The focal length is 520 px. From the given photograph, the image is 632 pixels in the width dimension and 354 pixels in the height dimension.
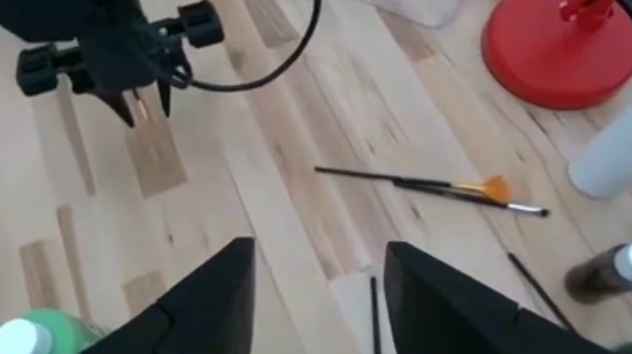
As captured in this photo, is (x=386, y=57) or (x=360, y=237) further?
(x=386, y=57)

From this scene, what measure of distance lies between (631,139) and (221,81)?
380mm

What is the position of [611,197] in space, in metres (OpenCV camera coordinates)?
(0.270, 0.018, 0.503)

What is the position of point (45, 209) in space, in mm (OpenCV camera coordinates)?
(-272, 33, 505)

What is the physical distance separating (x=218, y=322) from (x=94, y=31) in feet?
1.183

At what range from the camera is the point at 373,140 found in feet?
1.748

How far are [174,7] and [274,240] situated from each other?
312 millimetres

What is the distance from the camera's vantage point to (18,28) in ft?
1.090

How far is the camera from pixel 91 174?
52.1 centimetres

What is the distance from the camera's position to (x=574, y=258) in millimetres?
485

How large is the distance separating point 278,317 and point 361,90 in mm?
248

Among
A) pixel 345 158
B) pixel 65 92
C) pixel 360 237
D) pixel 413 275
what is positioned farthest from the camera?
pixel 65 92

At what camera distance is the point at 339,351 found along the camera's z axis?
453 mm

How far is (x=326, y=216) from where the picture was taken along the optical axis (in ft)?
1.646

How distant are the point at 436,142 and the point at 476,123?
47 mm

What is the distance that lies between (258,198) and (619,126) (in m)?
0.311

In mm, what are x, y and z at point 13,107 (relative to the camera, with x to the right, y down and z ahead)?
(-336, -78, 555)

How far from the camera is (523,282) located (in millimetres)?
476

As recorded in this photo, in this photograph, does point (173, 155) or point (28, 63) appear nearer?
point (28, 63)

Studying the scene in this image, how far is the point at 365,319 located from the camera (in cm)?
46.4

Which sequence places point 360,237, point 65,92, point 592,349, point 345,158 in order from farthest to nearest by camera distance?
point 65,92 > point 345,158 > point 360,237 > point 592,349

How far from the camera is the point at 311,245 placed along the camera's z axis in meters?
0.490

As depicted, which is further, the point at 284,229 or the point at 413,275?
the point at 284,229
